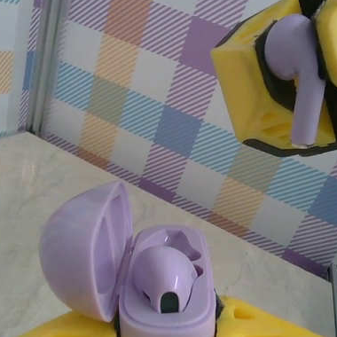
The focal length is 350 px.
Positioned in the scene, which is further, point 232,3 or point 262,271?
point 232,3

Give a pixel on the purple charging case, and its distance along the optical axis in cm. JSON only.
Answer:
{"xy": [165, 328], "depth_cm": 6.2}

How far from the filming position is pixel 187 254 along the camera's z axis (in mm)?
86

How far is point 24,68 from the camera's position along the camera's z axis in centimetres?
76.5

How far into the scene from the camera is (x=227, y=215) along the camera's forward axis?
75.0 cm

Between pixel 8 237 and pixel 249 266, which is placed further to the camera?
pixel 249 266

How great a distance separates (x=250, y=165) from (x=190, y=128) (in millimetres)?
145

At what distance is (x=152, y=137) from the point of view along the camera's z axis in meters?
0.77

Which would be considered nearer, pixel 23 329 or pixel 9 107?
pixel 23 329

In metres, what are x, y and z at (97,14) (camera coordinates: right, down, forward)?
(-0.148, -0.319, 0.737)

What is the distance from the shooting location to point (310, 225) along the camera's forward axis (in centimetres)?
69.0

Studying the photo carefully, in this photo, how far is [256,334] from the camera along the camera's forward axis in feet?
0.22

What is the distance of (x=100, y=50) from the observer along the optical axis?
75.7 cm

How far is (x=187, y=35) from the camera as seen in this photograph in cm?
68.2

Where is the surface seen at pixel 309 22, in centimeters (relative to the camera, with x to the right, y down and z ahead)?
(3.3, -3.4, 8.3)

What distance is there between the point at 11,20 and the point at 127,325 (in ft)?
2.47

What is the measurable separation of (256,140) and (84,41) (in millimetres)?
726

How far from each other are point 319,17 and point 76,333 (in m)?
0.09
